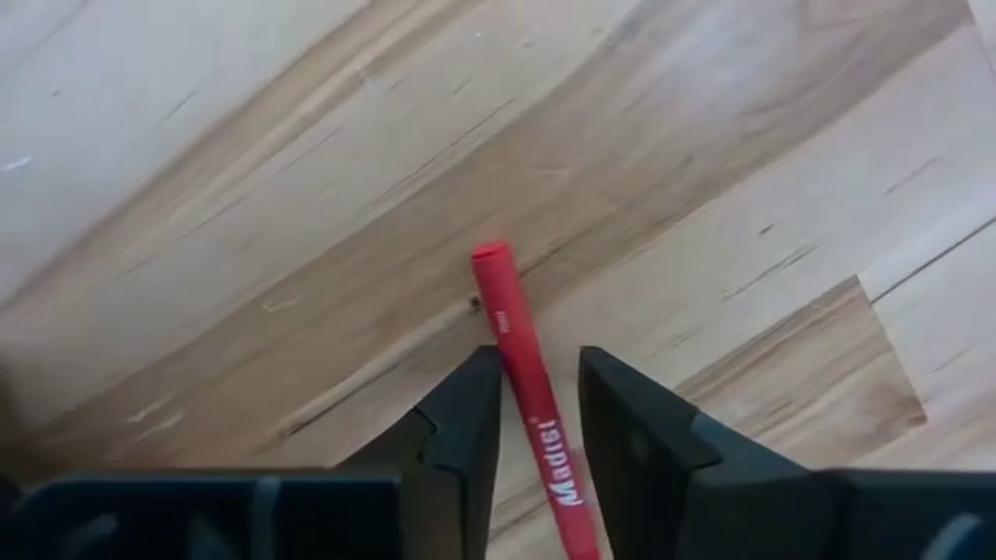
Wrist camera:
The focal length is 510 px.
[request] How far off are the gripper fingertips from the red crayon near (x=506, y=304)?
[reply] around 2.3 centimetres
